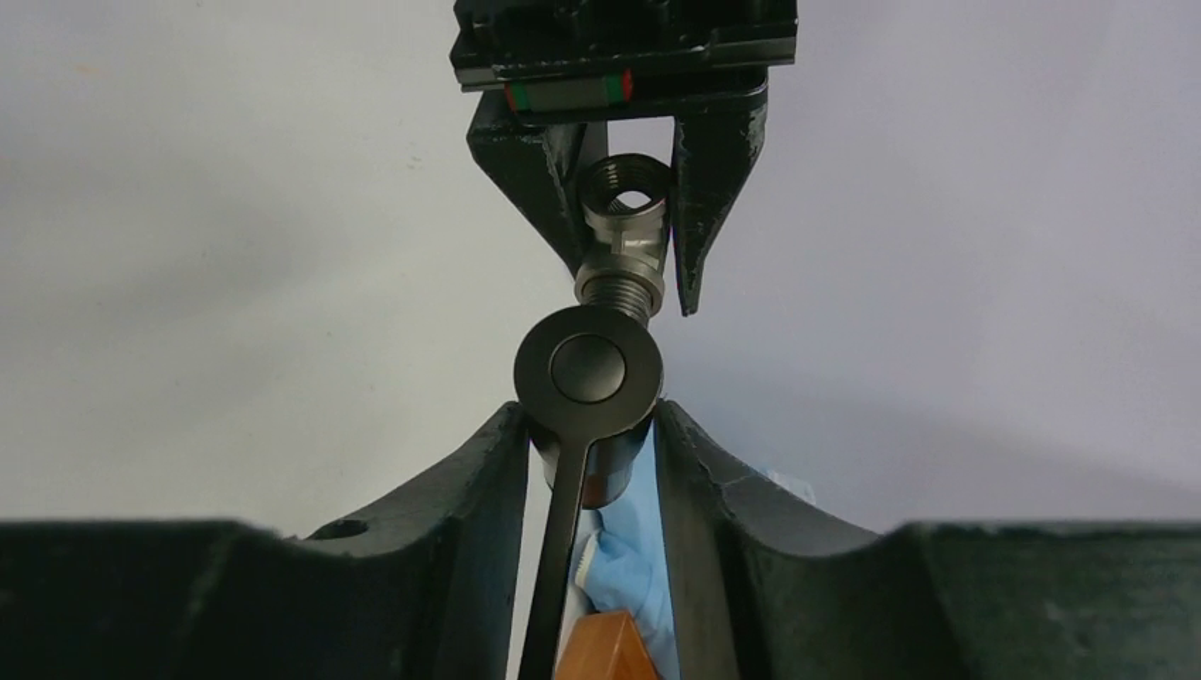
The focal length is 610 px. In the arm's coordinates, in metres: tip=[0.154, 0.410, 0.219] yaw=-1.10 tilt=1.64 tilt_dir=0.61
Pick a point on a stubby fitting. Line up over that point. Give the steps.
Stubby fitting: at (619, 276)
Going straight down, the gripper lands at: (76, 591)
Gap right in the image: about -0.006 m, after correcting for the viewing angle (in raw pixels, the point is right of the landing spot)
Gap up in the image: about 0.040 m
Image right, in the arm's axes = (cos(yaw), sin(yaw)) = (cos(-1.10), sin(-1.10)) = (0.454, -0.891)
Image up, in the arm's axes = (-sin(yaw), cos(yaw)) = (0.891, 0.454)
Move = gap right * image right + gap up * image up = -0.006 * (0.454, -0.891) + 0.040 * (0.891, 0.454) = (0.033, 0.024) m
Target = tip + move = (0.154, 0.410) + (0.033, 0.024) = (0.187, 0.434) m
Length of the move = sqrt(0.033^2 + 0.024^2) = 0.041 m
Already lined up (within 0.02 m)? 0.041 >= 0.02, so no
